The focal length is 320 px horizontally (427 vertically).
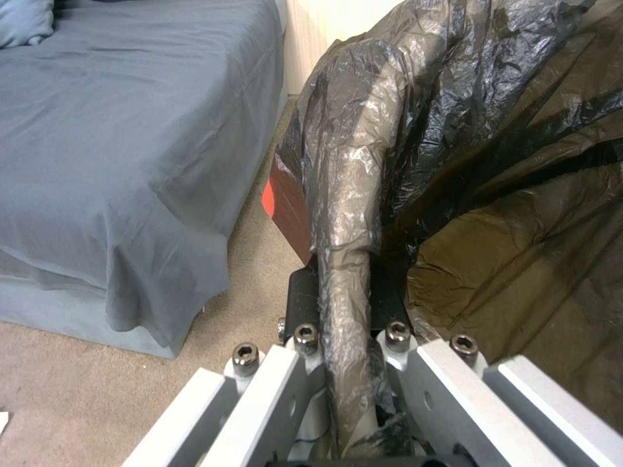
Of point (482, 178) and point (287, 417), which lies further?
point (482, 178)

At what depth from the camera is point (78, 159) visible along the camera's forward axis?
1.394ft

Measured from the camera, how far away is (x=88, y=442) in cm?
52.2

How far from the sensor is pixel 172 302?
45.0 cm

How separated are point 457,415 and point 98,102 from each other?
0.616 m

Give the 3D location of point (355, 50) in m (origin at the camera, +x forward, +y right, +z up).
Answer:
(0.134, 0.019, 0.059)

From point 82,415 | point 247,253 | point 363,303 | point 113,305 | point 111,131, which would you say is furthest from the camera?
point 247,253

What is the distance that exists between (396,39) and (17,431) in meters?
0.743

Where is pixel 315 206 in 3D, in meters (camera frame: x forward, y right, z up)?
(0.126, 0.002, 0.009)

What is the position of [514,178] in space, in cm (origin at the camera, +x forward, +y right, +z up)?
(18.1, 11.7, 2.5)

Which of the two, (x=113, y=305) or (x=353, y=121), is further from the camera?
(x=113, y=305)

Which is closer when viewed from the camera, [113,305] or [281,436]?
[281,436]

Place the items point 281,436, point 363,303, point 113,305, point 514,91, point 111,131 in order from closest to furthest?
point 281,436 < point 363,303 < point 514,91 < point 113,305 < point 111,131

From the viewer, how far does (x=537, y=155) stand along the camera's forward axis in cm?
17.0

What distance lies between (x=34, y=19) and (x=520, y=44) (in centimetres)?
104.0

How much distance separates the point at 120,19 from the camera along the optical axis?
74.6cm

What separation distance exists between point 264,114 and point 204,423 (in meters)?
0.697

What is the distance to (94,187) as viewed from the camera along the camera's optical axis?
0.386m

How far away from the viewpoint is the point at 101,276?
0.409 meters

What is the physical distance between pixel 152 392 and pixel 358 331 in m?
0.574

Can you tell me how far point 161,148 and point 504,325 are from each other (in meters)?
0.422

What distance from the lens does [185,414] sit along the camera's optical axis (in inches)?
3.04

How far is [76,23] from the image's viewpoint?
772mm
